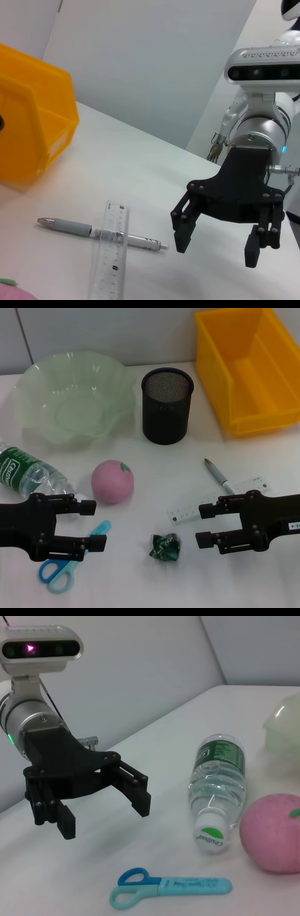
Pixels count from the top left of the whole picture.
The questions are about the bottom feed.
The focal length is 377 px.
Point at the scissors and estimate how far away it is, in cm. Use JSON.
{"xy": [169, 887], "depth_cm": 35.2}
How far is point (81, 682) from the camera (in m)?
0.813
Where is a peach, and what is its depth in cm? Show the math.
Pixel: (279, 832)
Edges: (277, 793), (277, 873)
Size in pixels = 873 - 793 = 80 px
True size: about 6.4 cm
Distance from the camera = focal length * true size / size in pixels = 377 * 6.4 / 80 = 30.2 cm
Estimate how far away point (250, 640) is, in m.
0.723
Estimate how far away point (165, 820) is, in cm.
47.0
